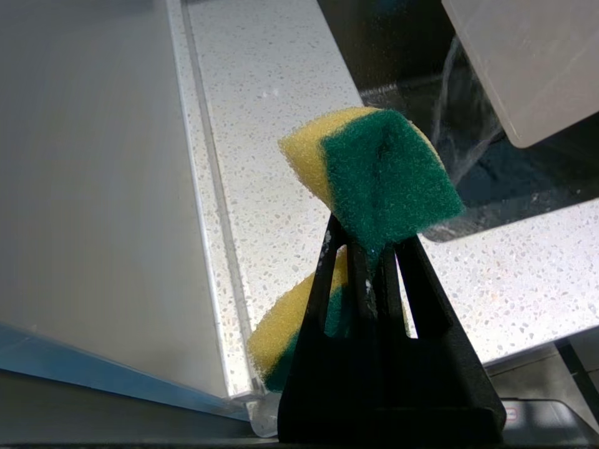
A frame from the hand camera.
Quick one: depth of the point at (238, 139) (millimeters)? around 405 mm
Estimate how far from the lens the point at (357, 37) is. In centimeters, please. around 62.0 cm
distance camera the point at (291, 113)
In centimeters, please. around 41.6 cm
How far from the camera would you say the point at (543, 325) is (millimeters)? around 293 mm
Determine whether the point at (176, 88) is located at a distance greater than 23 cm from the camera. yes
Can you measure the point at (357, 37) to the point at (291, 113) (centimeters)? around 28.7 cm
